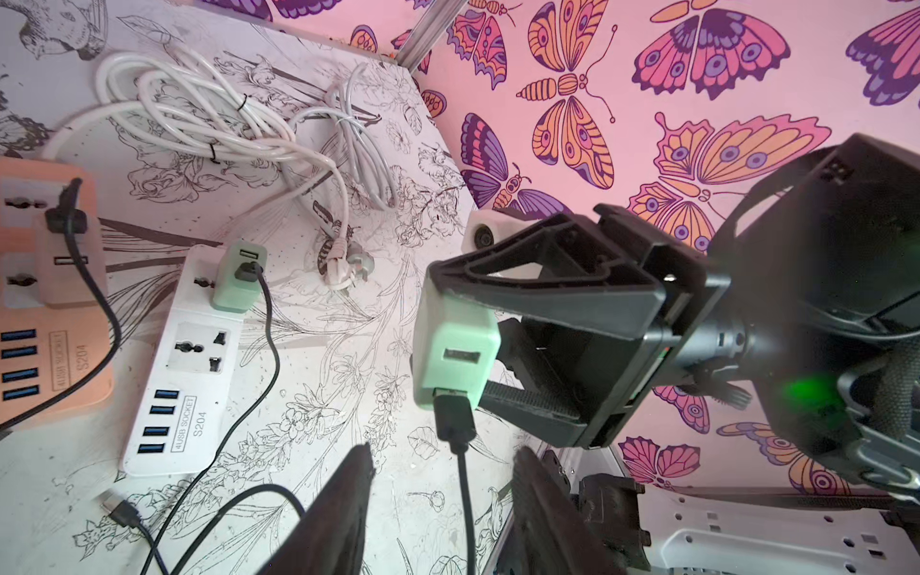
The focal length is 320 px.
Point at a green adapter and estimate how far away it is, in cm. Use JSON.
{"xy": [237, 288], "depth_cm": 23.3}
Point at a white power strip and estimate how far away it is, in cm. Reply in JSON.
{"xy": [174, 440], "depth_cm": 21.5}
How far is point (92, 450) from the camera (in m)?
0.21
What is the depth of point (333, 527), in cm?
6.6
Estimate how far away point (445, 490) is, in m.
0.38
